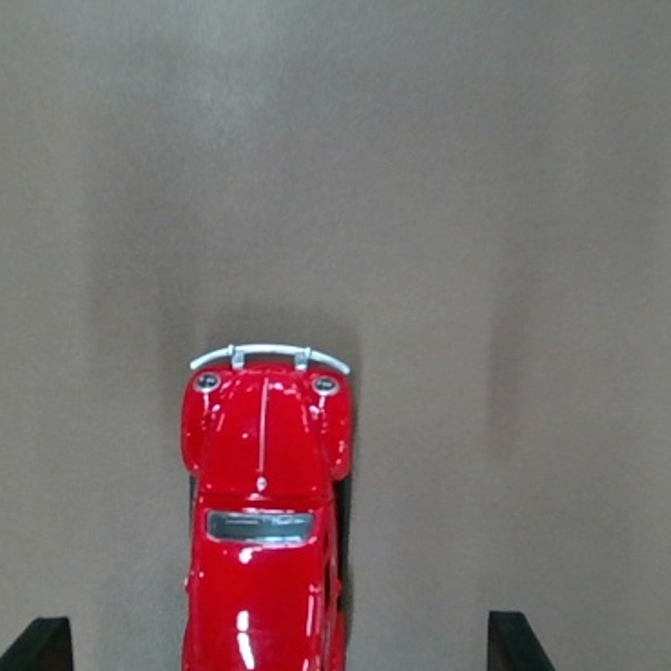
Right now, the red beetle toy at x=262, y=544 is 0.02 metres from the gripper tips.
